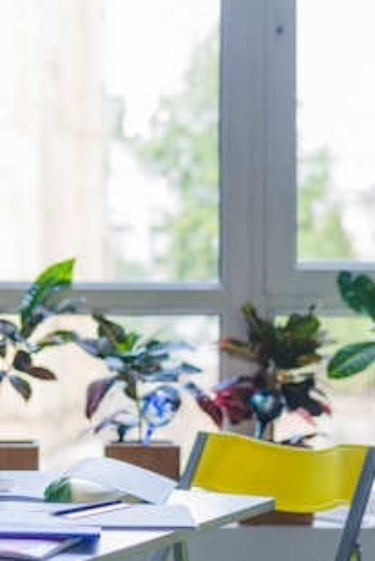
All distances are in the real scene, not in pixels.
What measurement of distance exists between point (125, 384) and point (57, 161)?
0.72 m

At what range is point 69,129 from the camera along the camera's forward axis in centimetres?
380

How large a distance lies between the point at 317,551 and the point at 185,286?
822mm

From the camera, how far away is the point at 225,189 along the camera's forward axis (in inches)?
149

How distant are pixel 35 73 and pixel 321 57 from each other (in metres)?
0.82

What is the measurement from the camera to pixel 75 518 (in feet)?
6.93

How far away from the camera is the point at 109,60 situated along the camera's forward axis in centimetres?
383

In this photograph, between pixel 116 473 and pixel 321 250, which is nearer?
pixel 116 473

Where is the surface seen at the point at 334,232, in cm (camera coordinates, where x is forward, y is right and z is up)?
(384, 42, 14)

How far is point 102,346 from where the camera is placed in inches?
136

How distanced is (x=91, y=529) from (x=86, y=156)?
1.99 metres

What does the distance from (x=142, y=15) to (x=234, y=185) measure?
562 mm

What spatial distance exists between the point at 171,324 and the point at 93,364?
0.25 meters

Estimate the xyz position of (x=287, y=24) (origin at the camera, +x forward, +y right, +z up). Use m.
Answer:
(3.79, 0.28, 0.73)

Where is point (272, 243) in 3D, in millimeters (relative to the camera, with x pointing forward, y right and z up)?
(3792, 240, 105)

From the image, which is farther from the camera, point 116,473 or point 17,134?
point 17,134

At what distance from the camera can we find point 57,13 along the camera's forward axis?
381 cm

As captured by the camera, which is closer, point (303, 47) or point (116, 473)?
point (116, 473)

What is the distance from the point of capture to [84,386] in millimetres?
3813

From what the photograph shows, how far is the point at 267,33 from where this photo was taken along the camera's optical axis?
3.78m

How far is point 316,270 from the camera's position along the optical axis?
149 inches
